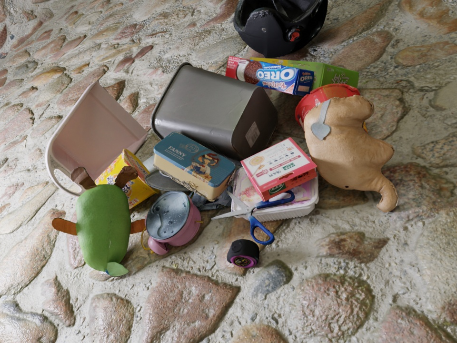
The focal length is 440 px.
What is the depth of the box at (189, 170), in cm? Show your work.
Opposite edges: (153, 147), (227, 185)
Actual size ~ 17.8 cm
Size in pixels = sqrt((227 - 153)**2 + (185 - 147)**2) = 83 px
Distance from the camera = focal length * actual size / size in pixels = 440 * 17.8 / 83 = 94.4 cm
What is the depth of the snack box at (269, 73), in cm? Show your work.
Opposite edges: (227, 64), (312, 85)
Actual size ~ 19.4 cm
Size in pixels = sqrt((312 - 227)**2 + (85 - 64)**2) = 88 px
Distance from the camera = focal length * actual size / size in pixels = 440 * 19.4 / 88 = 97.0 cm
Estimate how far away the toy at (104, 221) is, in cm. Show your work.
Opposite edges: (124, 166), (124, 275)
Actual size ~ 24.3 cm
Size in pixels = 275 - 166 = 109 px
Distance from the camera = focal length * actual size / size in pixels = 440 * 24.3 / 109 = 98.1 cm
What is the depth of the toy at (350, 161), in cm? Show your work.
Opposite edges: (334, 97), (388, 212)
Actual size ~ 23.0 cm
Size in pixels = sqrt((388 - 334)**2 + (212 - 97)**2) = 127 px
Distance from the camera = focal length * actual size / size in pixels = 440 * 23.0 / 127 = 79.7 cm
